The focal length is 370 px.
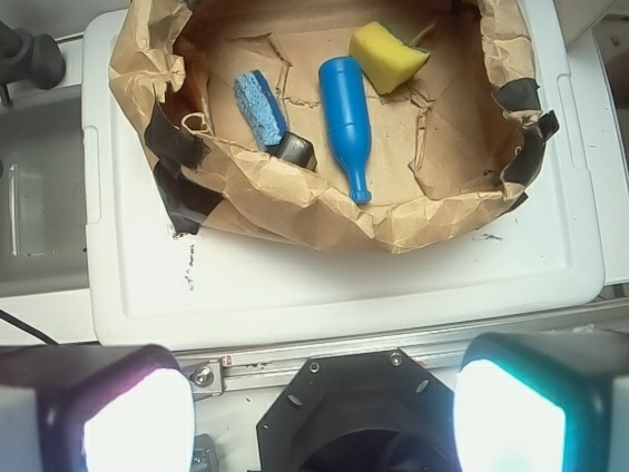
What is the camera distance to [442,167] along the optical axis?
0.30 metres

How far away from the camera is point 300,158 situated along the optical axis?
0.865ft

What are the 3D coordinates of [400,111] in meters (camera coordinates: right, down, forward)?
(0.072, -0.104, 0.306)

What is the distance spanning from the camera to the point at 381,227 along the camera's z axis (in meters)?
0.20

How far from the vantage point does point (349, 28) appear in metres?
0.32

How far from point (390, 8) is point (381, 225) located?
0.22 meters

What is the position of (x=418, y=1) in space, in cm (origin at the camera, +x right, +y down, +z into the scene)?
(8.9, -20.2, 30.7)

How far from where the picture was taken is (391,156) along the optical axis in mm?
303

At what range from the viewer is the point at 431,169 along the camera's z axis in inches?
11.74

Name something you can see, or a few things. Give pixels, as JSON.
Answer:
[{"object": "green sponge", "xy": [385, 56]}]

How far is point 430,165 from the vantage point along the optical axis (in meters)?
0.30

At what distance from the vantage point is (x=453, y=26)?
0.981 feet
